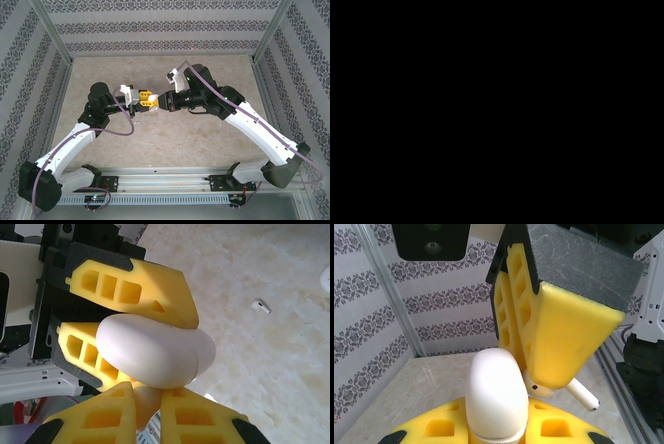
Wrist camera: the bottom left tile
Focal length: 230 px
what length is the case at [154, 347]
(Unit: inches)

close to 1.8 inches

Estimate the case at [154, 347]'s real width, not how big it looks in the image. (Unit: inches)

roughly 0.9 inches

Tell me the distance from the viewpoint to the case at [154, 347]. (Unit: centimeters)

7.5 centimeters from the camera.

